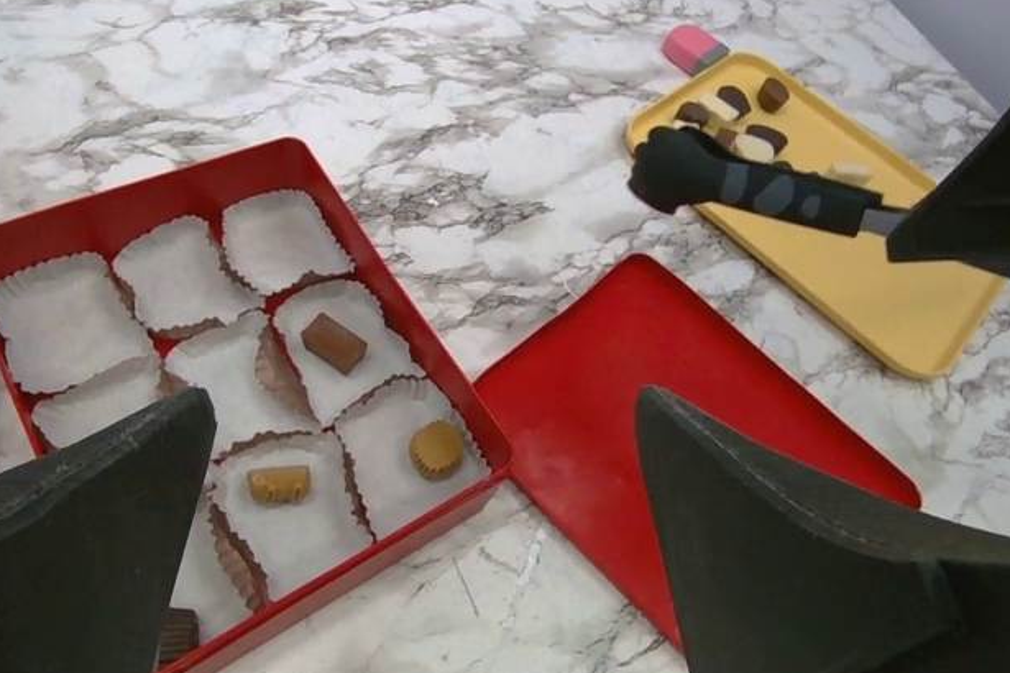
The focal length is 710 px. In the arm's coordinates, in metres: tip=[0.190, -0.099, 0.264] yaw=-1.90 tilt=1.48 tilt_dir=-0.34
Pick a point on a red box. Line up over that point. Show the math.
Red box: pixel (104, 220)
Where the gripper would land: (341, 634)
Gap right in the image ≈ -0.157 m
Gap up in the image ≈ 0.207 m
Image right, in the arm's axes = (cos(yaw), sin(yaw)) = (cos(-1.90), sin(-1.90)) = (-0.323, -0.946)
Image up, in the arm's axes = (-sin(yaw), cos(yaw)) = (0.946, -0.323)
Move = gap right × image right + gap up × image up = -0.157 × (-0.323, -0.946) + 0.207 × (0.946, -0.323) = (0.247, 0.082) m
Goal = tip + move = (0.190, -0.099) + (0.247, 0.082) = (0.437, -0.017) m
Distance to move = √(0.247² + 0.082²) = 0.260 m
Already lined up (within 0.02 m)? 0.260 ≥ 0.02, so no
